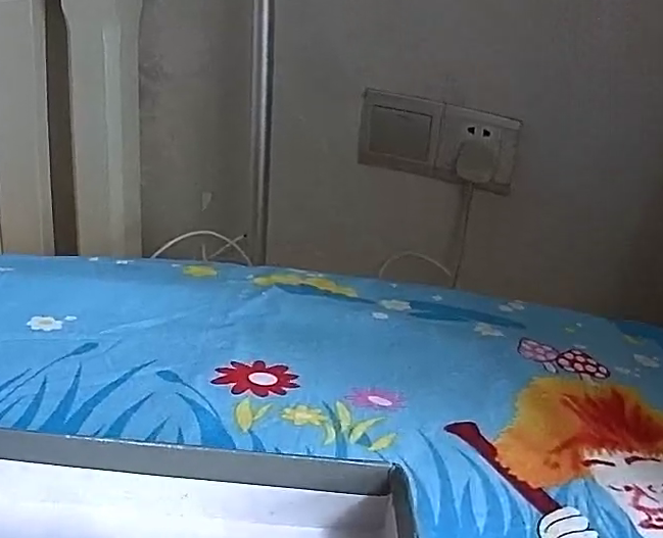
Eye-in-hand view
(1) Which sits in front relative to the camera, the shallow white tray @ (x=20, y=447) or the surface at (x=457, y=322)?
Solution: That would be the shallow white tray @ (x=20, y=447).
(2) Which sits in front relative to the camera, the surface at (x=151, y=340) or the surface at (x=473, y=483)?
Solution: That would be the surface at (x=473, y=483).
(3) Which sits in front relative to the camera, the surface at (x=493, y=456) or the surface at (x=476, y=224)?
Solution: That would be the surface at (x=493, y=456).
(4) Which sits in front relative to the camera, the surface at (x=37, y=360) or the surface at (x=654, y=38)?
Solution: That would be the surface at (x=37, y=360).
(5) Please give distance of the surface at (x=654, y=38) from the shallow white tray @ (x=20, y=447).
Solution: approx 714mm
